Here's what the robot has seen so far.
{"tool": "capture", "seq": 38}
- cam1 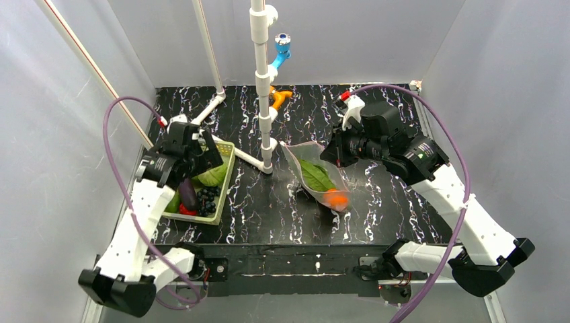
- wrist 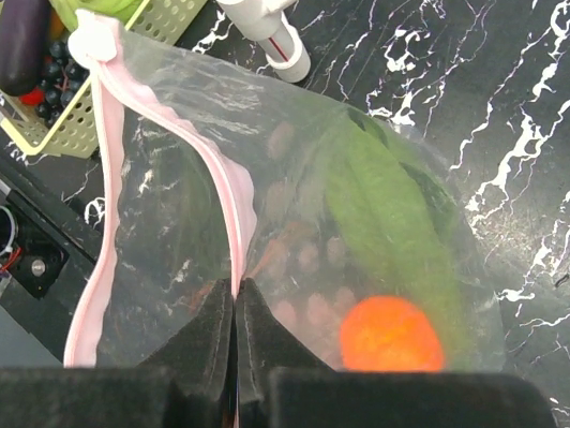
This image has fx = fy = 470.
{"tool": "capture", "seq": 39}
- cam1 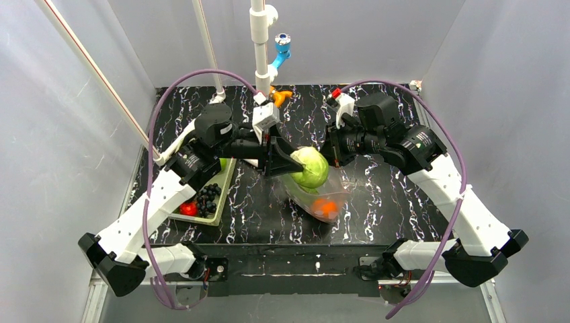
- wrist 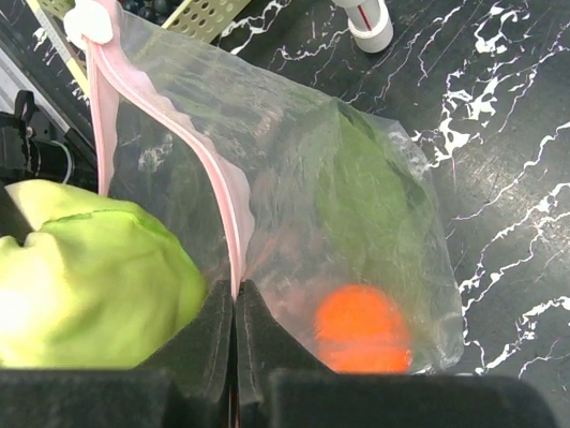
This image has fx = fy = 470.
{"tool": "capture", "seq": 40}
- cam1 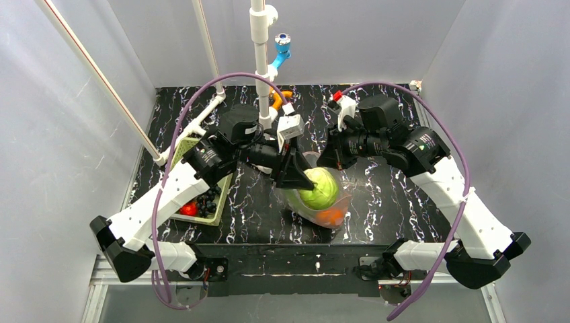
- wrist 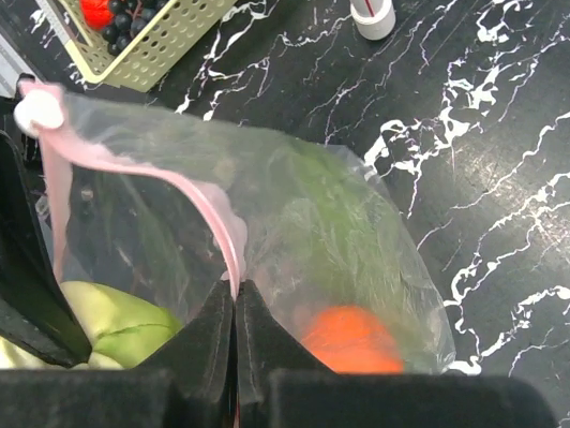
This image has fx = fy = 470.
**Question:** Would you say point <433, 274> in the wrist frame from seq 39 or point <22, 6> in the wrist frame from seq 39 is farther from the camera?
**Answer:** point <22, 6> in the wrist frame from seq 39

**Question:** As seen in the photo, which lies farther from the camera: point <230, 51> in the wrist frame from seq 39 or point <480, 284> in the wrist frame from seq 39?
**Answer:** point <230, 51> in the wrist frame from seq 39

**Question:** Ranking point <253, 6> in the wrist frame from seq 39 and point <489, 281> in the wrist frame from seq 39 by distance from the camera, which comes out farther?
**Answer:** point <253, 6> in the wrist frame from seq 39

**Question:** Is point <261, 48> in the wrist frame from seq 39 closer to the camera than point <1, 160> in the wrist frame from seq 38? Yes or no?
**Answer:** yes

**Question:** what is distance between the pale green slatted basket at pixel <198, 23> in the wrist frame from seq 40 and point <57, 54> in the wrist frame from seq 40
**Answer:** about 22.6 cm

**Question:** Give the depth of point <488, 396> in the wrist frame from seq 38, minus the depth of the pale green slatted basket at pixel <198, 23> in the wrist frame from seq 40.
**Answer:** -44.9 cm

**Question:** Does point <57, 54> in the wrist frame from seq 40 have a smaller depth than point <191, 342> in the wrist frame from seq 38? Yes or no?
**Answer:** no

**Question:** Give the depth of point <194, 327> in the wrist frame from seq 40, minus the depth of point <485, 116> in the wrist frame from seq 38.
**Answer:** -31.8 cm

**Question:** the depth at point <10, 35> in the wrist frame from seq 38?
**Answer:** about 45.4 cm

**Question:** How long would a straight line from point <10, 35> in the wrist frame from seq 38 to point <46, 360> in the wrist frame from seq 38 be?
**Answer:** about 36.4 cm

